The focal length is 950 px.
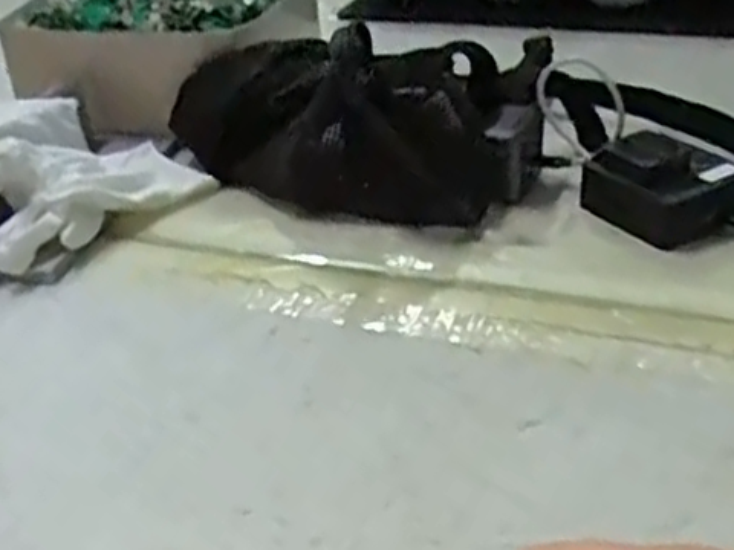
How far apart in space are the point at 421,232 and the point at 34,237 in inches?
9.30

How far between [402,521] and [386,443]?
1.90 inches

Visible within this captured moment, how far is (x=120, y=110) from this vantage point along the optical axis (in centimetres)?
71.3

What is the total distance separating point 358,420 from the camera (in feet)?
1.49

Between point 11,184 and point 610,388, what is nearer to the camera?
point 610,388

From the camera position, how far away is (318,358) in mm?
492

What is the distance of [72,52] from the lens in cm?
70.6

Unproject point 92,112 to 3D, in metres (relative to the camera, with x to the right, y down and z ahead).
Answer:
(-0.210, -0.125, 0.722)

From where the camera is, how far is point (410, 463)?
426 millimetres

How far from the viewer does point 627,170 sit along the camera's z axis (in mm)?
579

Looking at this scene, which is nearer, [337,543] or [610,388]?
[337,543]

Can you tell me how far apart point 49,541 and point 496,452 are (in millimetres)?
197

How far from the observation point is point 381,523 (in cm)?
39.8

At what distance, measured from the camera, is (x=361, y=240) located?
59.4 centimetres

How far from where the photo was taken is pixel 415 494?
0.41 m

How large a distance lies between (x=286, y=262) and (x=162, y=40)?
20.9cm

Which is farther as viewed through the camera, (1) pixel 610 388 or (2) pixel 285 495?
(1) pixel 610 388

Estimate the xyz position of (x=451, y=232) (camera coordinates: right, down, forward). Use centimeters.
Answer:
(5.3, -2.6, 59.4)

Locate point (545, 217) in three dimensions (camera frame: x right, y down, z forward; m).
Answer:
(0.113, -0.036, 0.605)

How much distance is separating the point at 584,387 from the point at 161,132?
394 mm

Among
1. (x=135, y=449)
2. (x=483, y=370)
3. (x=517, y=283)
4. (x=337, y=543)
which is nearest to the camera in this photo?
(x=337, y=543)

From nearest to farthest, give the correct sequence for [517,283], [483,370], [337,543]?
1. [337,543]
2. [483,370]
3. [517,283]

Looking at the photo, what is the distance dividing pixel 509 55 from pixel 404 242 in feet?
0.91
